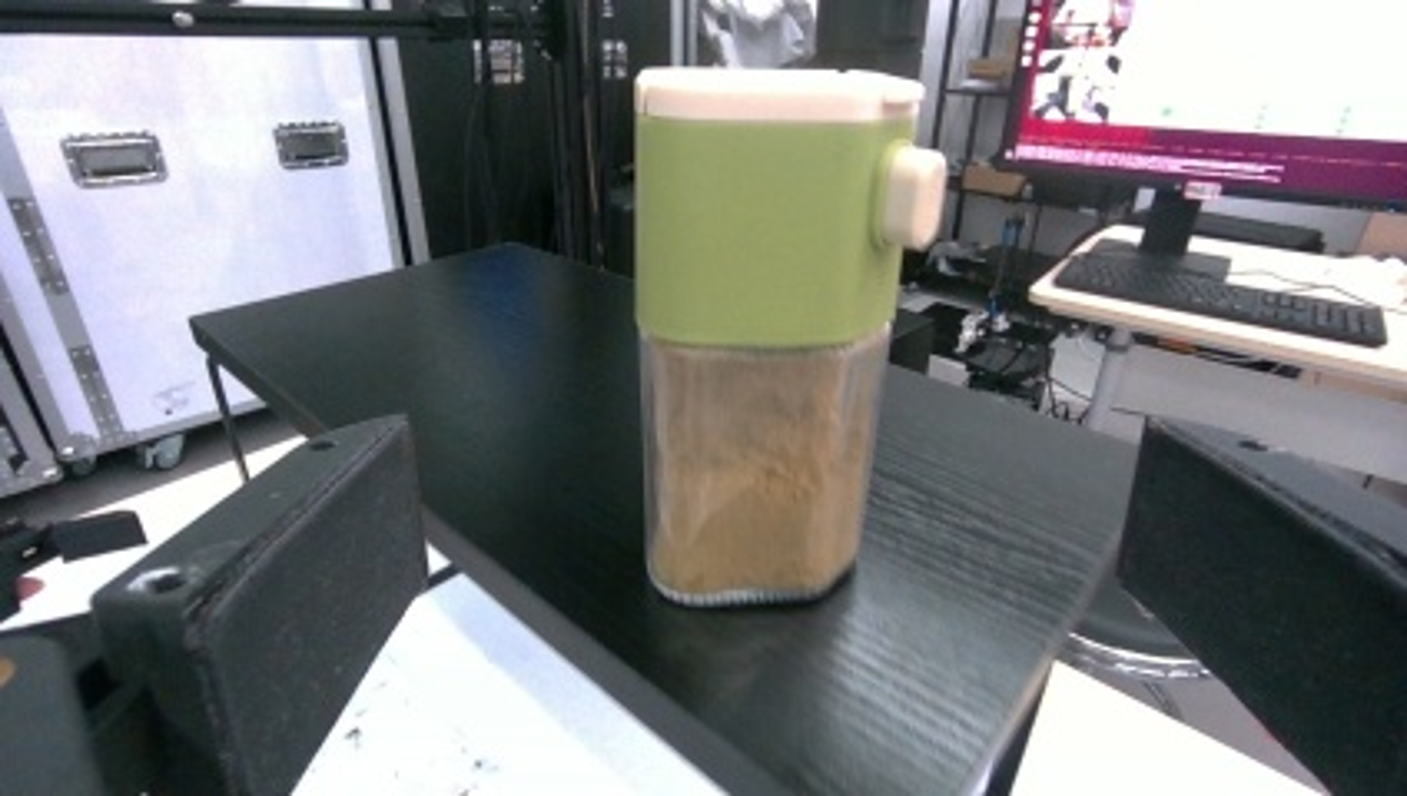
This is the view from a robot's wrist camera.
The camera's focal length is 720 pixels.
narrower than 4 inches, the container @ <788, 184>? Answer: Yes
Given the container @ <788, 184> and the keyboard @ <1325, 320>, return the one closer to the camera. Answer: The container
